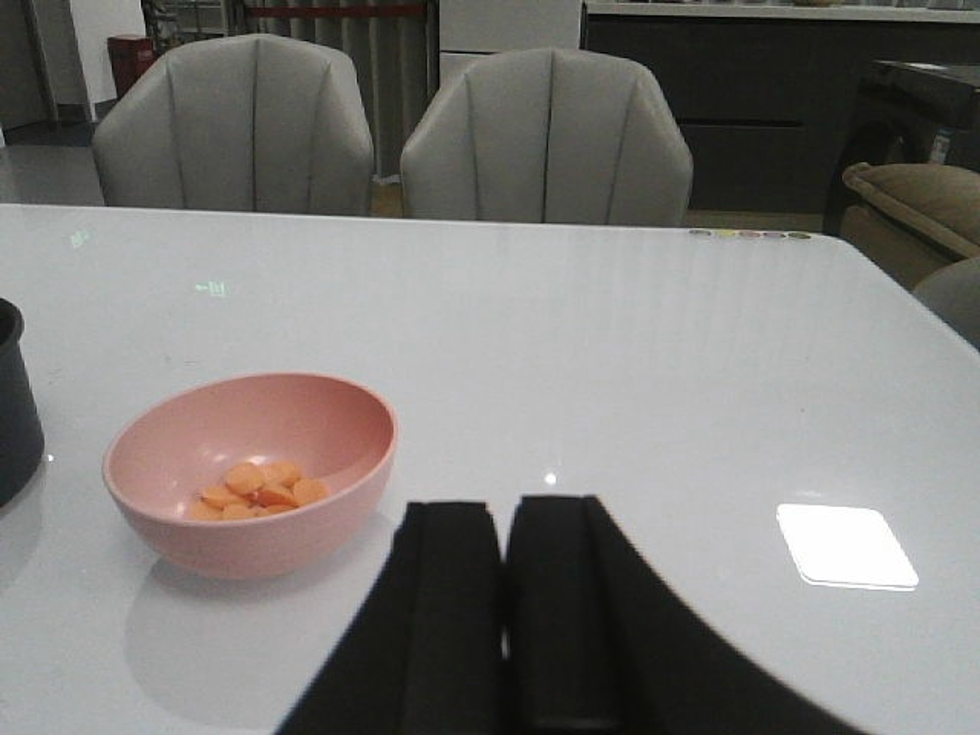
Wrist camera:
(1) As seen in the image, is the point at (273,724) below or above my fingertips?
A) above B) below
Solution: B
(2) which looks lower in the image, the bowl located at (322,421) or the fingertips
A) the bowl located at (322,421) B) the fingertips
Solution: B
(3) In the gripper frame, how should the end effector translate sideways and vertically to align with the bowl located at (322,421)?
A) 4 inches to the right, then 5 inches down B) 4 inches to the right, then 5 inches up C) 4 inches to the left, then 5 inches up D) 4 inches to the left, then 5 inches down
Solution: D
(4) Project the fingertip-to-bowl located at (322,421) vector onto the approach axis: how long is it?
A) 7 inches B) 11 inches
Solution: B
